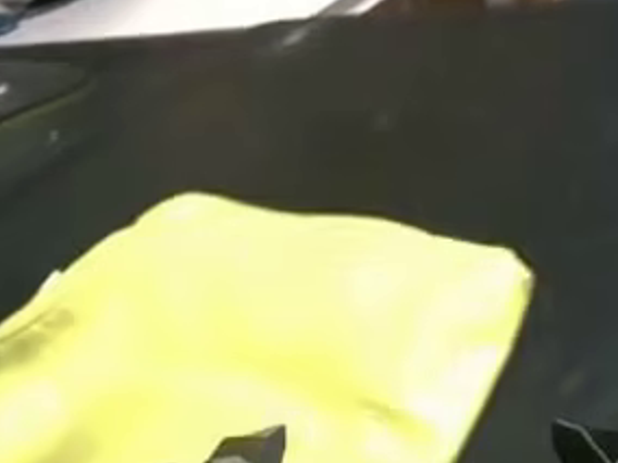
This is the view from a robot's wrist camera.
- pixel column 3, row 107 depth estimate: 199 millimetres
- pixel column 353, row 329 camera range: 286 millimetres
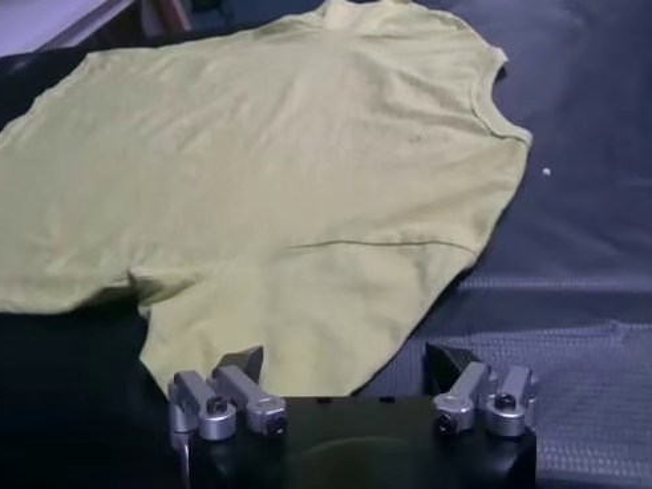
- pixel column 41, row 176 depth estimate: 440 millimetres
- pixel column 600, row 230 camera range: 265 millimetres
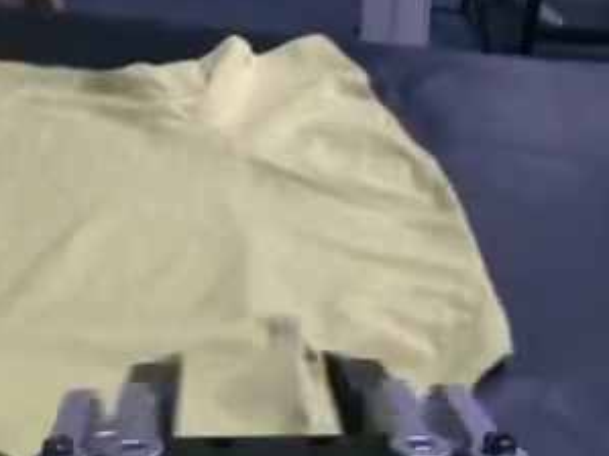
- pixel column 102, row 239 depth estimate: 349 millimetres
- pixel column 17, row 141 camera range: 420 millimetres
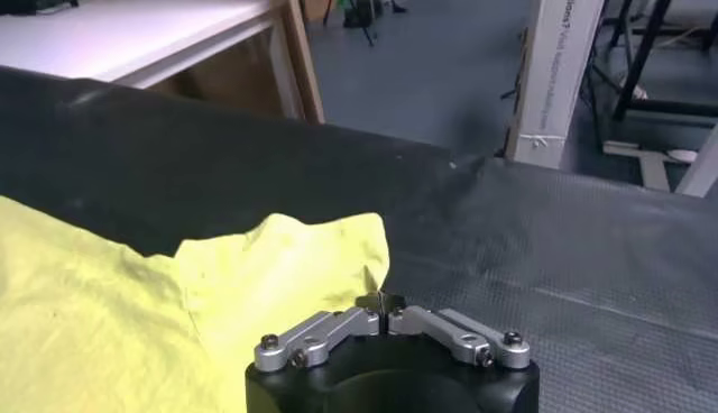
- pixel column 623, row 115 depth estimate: 1668 millimetres
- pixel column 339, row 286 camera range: 253 millimetres
